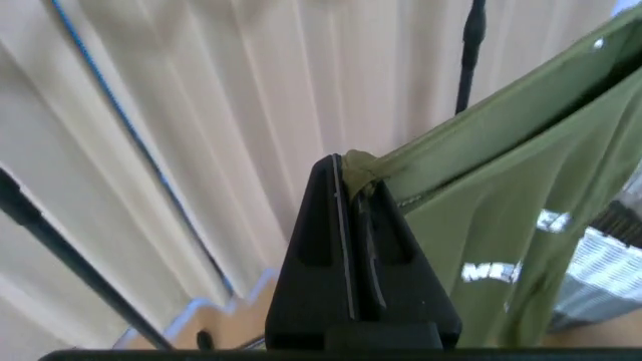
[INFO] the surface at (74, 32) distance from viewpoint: 52 cm
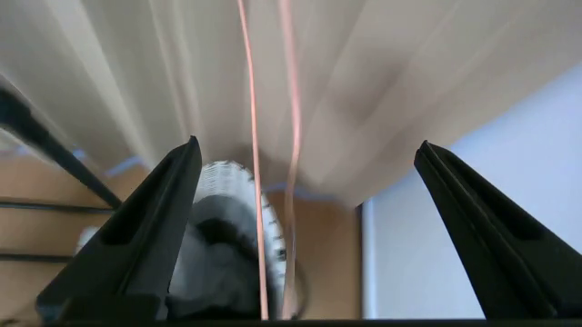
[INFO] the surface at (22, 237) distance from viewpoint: 87 cm
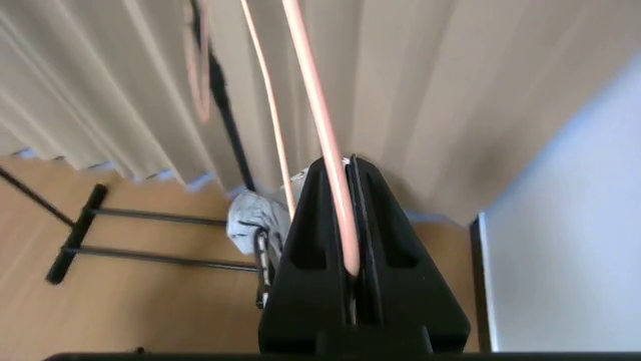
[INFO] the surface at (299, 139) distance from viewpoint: 95 cm
